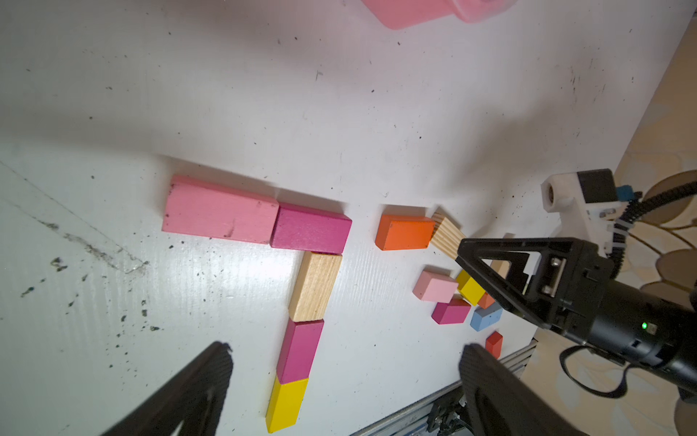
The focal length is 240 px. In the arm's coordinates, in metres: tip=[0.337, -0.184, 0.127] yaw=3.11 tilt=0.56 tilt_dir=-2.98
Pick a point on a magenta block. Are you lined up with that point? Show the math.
Magenta block: pixel (308, 229)
Where the gripper would land: (276, 249)
Gap right in the image: about 0.024 m
Gap up in the image: about 0.010 m
Image right, in the arm's axes = (cos(yaw), sin(yaw)) = (cos(3.11), sin(3.11)) = (-1.000, 0.032)
Image up, in the arm's axes = (-sin(yaw), cos(yaw)) = (-0.032, -1.000)
Move = gap right * image right + gap up * image up = 0.024 * (-1.000, 0.032) + 0.010 * (-0.032, -1.000) = (-0.024, -0.009) m
Goal = tip + move = (0.337, -0.184) + (-0.024, -0.009) = (0.313, -0.193) m
Length of the move = sqrt((-0.024)^2 + (-0.009)^2) = 0.026 m
Lined up (within 0.02 m)? 0.026 >= 0.02, so no
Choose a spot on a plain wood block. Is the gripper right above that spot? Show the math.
Plain wood block: pixel (320, 265)
Where the gripper would land: (276, 249)
Gap right in the image: about 0.033 m
Gap up in the image: about -0.024 m
Image right, in the arm's axes = (cos(yaw), sin(yaw)) = (cos(3.11), sin(3.11)) = (-1.000, 0.032)
Image up, in the arm's axes = (-sin(yaw), cos(yaw)) = (-0.032, -1.000)
Move = gap right * image right + gap up * image up = 0.033 * (-1.000, 0.032) + (-0.024) * (-0.032, -1.000) = (-0.032, 0.025) m
Goal = tip + move = (0.337, -0.184) + (-0.032, 0.025) = (0.305, -0.159) m
Length of the move = sqrt((-0.032)^2 + 0.025^2) = 0.041 m
Lined up (within 0.02 m)? 0.041 >= 0.02, so no
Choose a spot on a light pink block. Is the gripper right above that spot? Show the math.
Light pink block: pixel (434, 288)
Where the gripper would land: (276, 249)
Gap right in the image: about 0.175 m
Gap up in the image: about -0.096 m
Image right, in the arm's axes = (cos(yaw), sin(yaw)) = (cos(3.11), sin(3.11)) = (-1.000, 0.032)
Image up, in the arm's axes = (-sin(yaw), cos(yaw)) = (-0.032, -1.000)
Move = gap right * image right + gap up * image up = 0.175 * (-1.000, 0.032) + (-0.096) * (-0.032, -1.000) = (-0.172, 0.102) m
Goal = tip + move = (0.337, -0.184) + (-0.172, 0.102) = (0.165, -0.082) m
Length of the move = sqrt((-0.172)^2 + 0.102^2) = 0.200 m
Lined up (within 0.02 m)? 0.200 >= 0.02, so no
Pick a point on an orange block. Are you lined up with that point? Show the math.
Orange block: pixel (403, 232)
Where the gripper would land: (276, 249)
Gap right in the image: about 0.116 m
Gap up in the image: about -0.013 m (measured parallel to the ground, though from here the point appears above the landing spot)
Image right, in the arm's axes = (cos(yaw), sin(yaw)) = (cos(3.11), sin(3.11)) = (-1.000, 0.032)
Image up, in the arm's axes = (-sin(yaw), cos(yaw)) = (-0.032, -1.000)
Move = gap right * image right + gap up * image up = 0.116 * (-1.000, 0.032) + (-0.013) * (-0.032, -1.000) = (-0.116, 0.017) m
Goal = tip + move = (0.337, -0.184) + (-0.116, 0.017) = (0.221, -0.167) m
Length of the move = sqrt((-0.116)^2 + 0.017^2) = 0.117 m
Lined up (within 0.02 m)? 0.117 >= 0.02, so no
